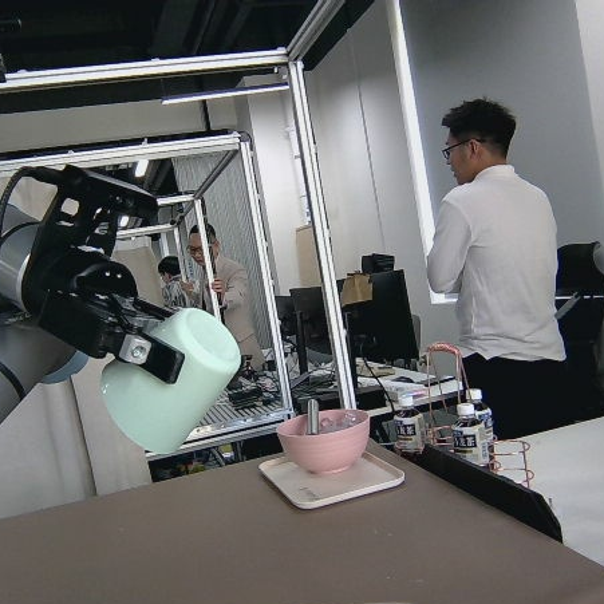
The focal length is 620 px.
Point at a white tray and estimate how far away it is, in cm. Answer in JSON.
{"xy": [306, 489], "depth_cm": 118.3}
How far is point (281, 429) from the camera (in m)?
1.347
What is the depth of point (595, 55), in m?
2.944
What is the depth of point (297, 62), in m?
1.518
